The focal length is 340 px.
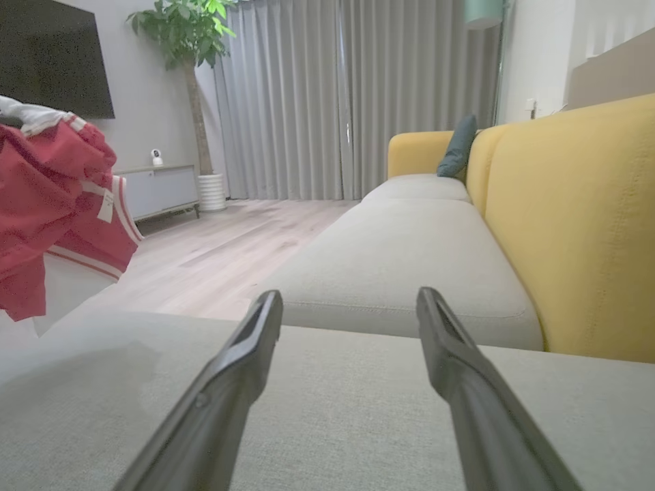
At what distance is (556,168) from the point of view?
61.2 centimetres

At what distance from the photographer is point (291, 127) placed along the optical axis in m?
3.90

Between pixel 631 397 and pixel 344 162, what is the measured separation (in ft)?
12.19

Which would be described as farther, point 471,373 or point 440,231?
point 440,231

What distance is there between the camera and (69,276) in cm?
39.0

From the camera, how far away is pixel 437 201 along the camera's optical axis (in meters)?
1.44

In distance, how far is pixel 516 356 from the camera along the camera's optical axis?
372mm

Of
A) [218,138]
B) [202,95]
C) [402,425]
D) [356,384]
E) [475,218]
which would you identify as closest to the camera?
[402,425]

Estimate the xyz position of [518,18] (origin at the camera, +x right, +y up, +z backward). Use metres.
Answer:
(1.376, 1.646, -2.432)

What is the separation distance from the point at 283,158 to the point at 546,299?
12.246 feet

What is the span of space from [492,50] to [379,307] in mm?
3499

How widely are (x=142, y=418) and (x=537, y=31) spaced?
100.49 inches

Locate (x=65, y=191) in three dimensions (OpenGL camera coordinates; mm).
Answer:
(-263, 54, -349)

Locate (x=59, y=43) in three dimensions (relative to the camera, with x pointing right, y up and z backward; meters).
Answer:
(-1.741, 1.309, -2.285)

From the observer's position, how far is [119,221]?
0.41 m

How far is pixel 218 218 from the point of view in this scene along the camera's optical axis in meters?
3.26

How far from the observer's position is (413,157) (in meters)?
2.70

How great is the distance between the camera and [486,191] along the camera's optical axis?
150.4 centimetres

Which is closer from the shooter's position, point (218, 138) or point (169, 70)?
point (169, 70)

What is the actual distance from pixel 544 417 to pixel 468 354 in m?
0.28

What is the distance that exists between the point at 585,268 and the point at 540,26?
2.04 meters

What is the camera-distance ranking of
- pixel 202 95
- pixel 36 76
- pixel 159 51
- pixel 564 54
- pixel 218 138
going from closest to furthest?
pixel 564 54
pixel 36 76
pixel 159 51
pixel 202 95
pixel 218 138

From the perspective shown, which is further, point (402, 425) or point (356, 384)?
point (356, 384)
